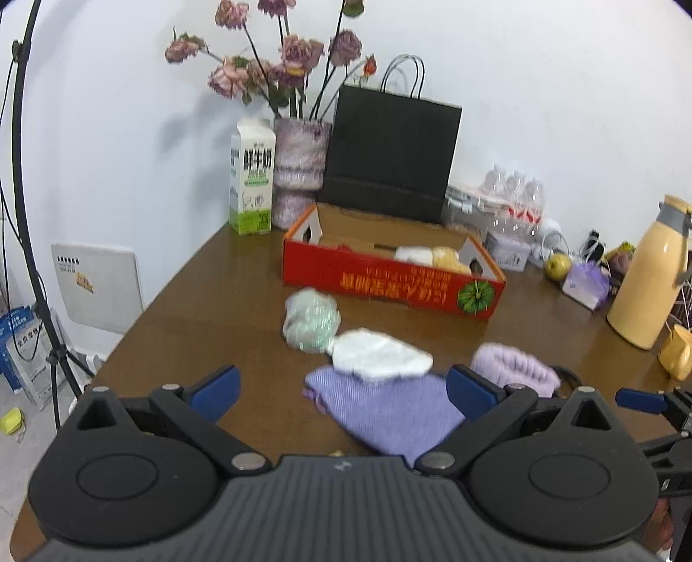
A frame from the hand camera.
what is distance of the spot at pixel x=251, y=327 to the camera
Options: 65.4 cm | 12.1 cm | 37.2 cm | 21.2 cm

37.2 cm

